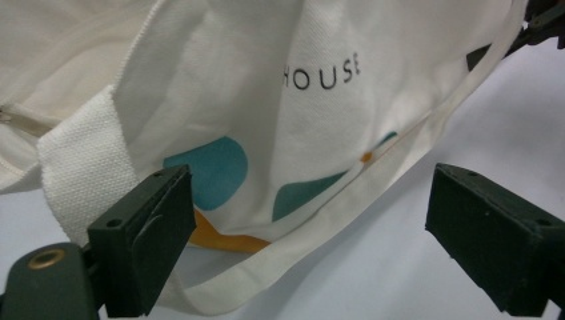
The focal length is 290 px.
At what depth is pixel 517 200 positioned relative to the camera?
70mm

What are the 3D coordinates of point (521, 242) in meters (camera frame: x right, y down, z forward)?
(0.051, 0.018, 0.062)

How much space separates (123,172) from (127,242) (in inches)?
1.46

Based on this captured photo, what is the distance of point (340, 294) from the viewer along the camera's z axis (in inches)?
9.24

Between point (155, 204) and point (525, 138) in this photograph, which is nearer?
point (155, 204)

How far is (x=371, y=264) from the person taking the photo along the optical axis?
9.81 inches

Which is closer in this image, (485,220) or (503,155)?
(485,220)

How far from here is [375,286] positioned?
240 millimetres

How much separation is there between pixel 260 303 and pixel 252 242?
4.8 cm

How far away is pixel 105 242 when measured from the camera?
60mm

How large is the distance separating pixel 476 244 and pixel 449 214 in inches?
0.47

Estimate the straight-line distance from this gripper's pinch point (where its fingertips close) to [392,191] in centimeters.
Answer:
20.5

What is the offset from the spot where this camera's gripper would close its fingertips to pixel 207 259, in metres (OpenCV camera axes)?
(-0.073, 0.076, 0.130)

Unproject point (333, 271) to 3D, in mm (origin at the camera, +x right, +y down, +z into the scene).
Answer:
(43, 94, 244)

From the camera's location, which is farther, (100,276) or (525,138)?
(525,138)

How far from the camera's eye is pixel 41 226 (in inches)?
9.76

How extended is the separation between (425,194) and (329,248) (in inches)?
4.64

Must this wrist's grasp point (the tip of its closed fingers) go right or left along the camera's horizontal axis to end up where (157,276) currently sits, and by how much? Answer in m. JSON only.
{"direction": "left", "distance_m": 0.041}

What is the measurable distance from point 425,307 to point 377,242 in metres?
0.061

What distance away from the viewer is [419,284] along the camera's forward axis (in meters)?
0.243

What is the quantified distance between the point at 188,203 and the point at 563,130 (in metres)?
0.462

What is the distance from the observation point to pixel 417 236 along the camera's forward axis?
26.6 cm

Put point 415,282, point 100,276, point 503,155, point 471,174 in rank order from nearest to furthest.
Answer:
point 100,276, point 471,174, point 415,282, point 503,155

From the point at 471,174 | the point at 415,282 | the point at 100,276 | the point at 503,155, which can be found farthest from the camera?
the point at 503,155

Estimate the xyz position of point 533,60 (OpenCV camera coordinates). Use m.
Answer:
(0.377, -0.150, 0.432)

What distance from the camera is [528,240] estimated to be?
0.060m

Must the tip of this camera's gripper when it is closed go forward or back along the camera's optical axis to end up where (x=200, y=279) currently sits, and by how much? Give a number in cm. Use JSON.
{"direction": "forward", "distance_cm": 12.0}
